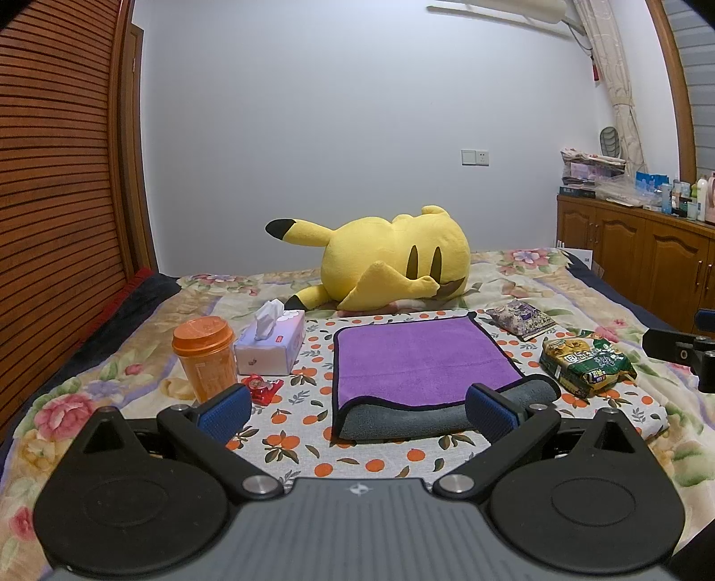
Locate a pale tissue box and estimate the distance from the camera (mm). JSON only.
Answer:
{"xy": [271, 344], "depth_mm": 517}

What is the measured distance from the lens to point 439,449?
359 millimetres

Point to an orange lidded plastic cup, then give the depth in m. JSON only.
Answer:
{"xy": [208, 355], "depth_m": 0.367}

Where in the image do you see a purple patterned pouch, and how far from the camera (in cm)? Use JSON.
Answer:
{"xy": [521, 320], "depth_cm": 62.0}

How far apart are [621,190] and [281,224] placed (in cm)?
169.7

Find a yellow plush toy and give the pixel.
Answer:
[389, 259]

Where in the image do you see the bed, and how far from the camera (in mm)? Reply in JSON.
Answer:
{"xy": [514, 273], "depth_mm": 1052}

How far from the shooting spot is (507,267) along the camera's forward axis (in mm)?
1096

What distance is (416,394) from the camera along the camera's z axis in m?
0.46

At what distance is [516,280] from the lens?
3.218ft

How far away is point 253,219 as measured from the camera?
1.81 metres

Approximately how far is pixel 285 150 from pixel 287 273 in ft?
3.03

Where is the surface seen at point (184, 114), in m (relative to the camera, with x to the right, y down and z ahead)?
(-1.061, -1.170, 1.536)

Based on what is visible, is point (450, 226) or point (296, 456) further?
point (450, 226)

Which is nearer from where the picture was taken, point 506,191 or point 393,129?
point 393,129

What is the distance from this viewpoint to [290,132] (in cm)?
164.9

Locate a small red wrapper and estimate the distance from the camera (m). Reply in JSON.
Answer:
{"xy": [262, 388], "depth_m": 0.477}

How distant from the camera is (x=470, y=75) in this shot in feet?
5.11

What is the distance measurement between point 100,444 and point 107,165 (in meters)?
1.03

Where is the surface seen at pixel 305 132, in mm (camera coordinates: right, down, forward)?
(-312, -987, 1653)

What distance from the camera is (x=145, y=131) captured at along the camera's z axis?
1.54 m

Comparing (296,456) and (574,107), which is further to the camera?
(574,107)

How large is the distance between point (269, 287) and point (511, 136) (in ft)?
5.58
